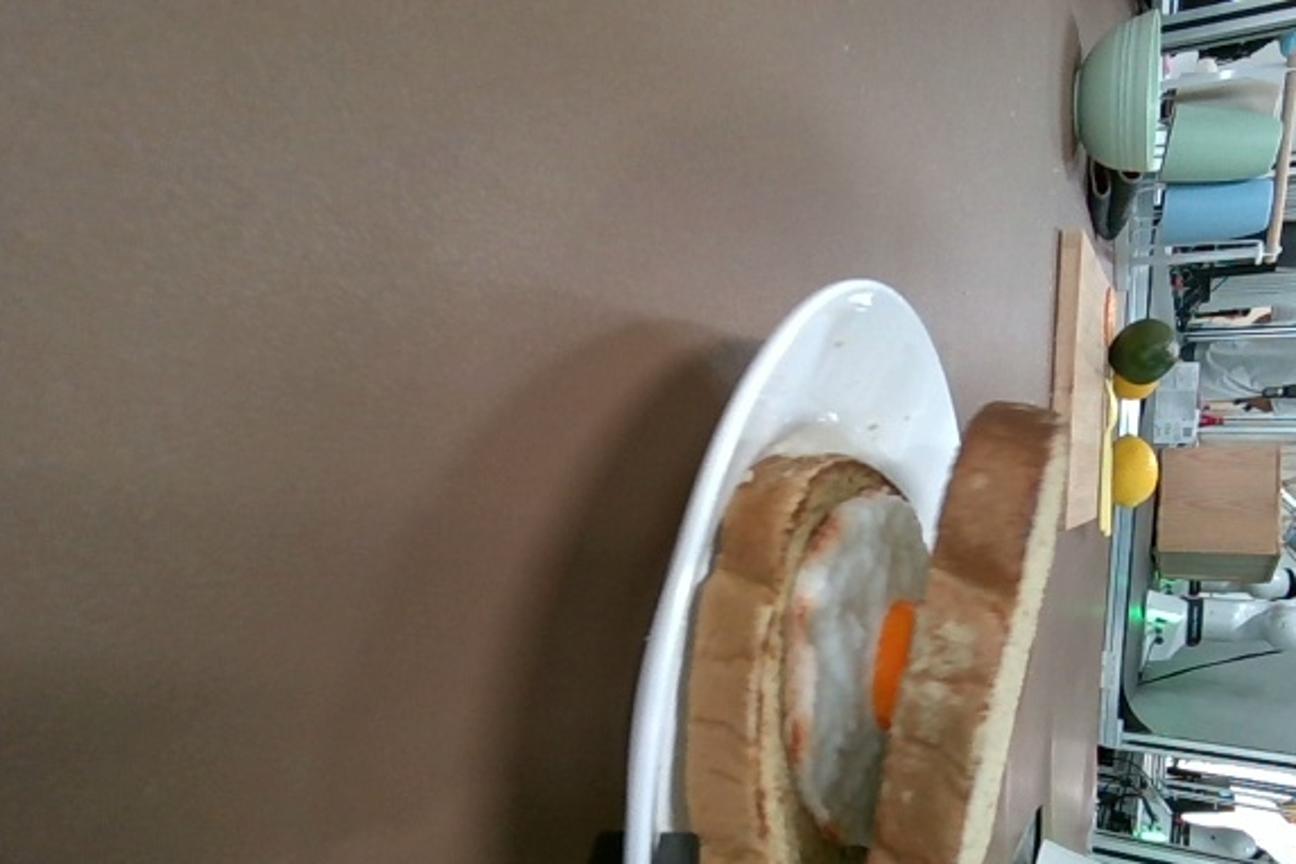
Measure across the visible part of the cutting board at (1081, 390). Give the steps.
Physical size ≈ 24.4 cm
Edges: (1079, 523), (1085, 235)
Size in pixels = √((1085 − 1079)² + (523 − 235)²) = 288 px
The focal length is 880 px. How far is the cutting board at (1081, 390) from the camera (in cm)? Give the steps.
Depth = focal length × physical size ÷ size in pixels = 880 × 24.4 ÷ 288 = 74.6 cm
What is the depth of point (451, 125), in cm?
13.4
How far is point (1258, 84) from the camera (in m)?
0.93
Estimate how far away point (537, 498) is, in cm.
15.7
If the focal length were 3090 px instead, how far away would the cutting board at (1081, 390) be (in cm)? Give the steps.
Depth = focal length × physical size ÷ size in pixels = 3090 × 24.4 ÷ 288 = 261.8 cm
